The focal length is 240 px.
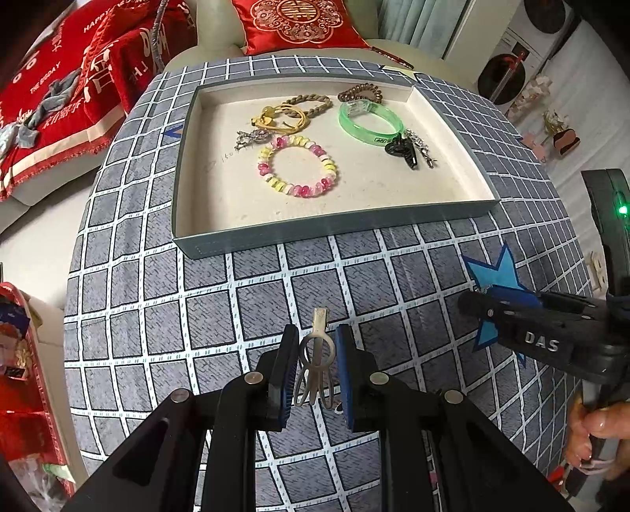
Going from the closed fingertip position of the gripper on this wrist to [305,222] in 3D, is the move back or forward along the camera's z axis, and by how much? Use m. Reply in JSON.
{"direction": "forward", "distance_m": 0.024}

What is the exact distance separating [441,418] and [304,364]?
79 millimetres

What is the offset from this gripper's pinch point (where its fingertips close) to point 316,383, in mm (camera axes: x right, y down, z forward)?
(0, 28, -7)

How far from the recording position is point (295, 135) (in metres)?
0.218

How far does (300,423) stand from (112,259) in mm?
204

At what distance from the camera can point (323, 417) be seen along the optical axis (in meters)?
0.142

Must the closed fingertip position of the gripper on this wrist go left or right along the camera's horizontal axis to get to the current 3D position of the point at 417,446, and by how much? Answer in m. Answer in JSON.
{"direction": "right", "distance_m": 0.027}

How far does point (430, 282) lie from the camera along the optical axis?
0.610 ft

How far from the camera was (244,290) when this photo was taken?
0.541 feet

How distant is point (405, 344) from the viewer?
16.6 centimetres

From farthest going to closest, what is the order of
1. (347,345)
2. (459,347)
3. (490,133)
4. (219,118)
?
(490,133) → (219,118) → (459,347) → (347,345)

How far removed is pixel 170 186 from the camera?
18.8 centimetres

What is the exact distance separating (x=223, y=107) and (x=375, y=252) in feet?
0.804

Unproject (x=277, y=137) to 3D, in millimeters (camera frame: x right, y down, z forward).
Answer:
(-38, -123, 202)

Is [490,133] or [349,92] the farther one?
[490,133]

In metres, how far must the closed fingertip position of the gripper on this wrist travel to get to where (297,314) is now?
0.037

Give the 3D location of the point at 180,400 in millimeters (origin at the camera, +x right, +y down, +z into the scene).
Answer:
(-47, 45, 64)

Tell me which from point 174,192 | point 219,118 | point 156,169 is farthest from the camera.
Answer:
point 219,118

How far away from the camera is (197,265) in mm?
167

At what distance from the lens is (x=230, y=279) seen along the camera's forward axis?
0.546 ft

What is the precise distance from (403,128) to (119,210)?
313mm

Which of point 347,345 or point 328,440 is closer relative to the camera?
point 347,345

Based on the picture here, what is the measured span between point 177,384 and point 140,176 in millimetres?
204

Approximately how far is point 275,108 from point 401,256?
205 mm

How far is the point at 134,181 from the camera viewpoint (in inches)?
7.32

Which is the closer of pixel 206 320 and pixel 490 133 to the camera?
pixel 206 320

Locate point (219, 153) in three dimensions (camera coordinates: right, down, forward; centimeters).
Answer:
(-9.5, -11.1, 20.0)
